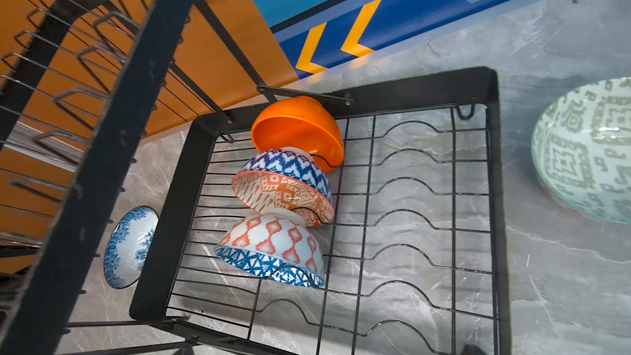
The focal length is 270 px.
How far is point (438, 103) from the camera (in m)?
0.31
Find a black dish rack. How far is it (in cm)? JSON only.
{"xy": [408, 86], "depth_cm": 29.2}
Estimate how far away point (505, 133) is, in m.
0.29
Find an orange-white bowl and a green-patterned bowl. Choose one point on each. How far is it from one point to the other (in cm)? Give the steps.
Orange-white bowl: pixel (281, 193), depth ≈ 34.8 cm
Green-patterned bowl: pixel (629, 150), depth ≈ 23.7 cm
Offset across the image ≈ 33.1 cm
Depth offset = 34.8 - 23.7 = 11.1 cm
Distance = sqrt(offset across the image^2 + depth offset^2) = sqrt(33.1^2 + 11.1^2) = 34.9 cm
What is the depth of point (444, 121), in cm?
32.5
